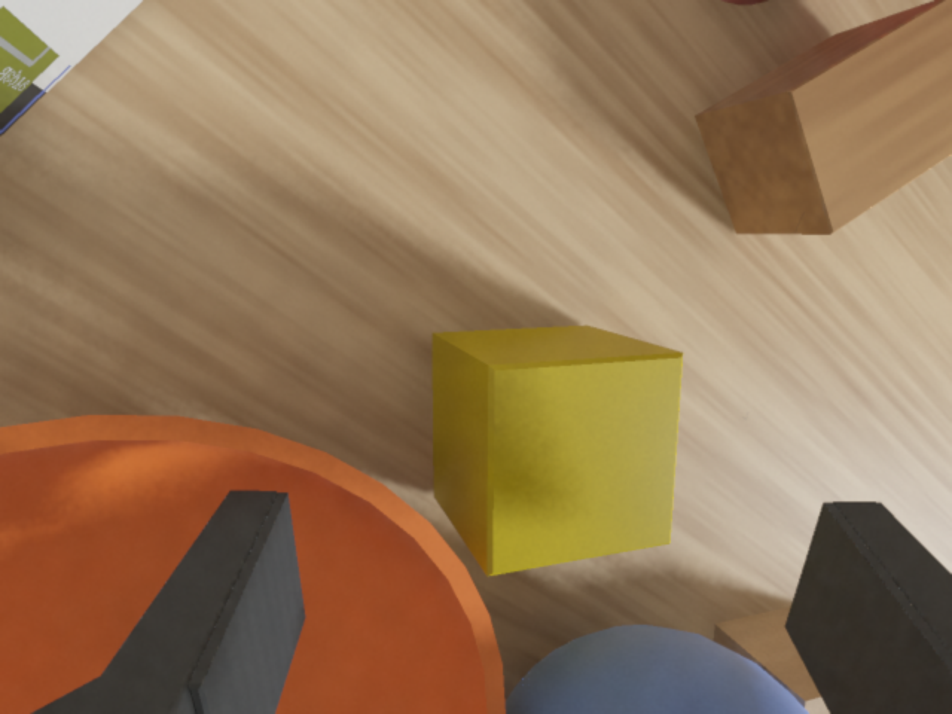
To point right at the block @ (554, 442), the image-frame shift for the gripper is up.
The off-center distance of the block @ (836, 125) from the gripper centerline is two inches right.
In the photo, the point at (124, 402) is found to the left of the gripper.
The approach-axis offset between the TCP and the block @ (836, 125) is two inches.
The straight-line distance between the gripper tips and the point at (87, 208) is three inches.
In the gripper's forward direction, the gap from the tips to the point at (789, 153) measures two inches.
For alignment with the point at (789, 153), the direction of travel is right.
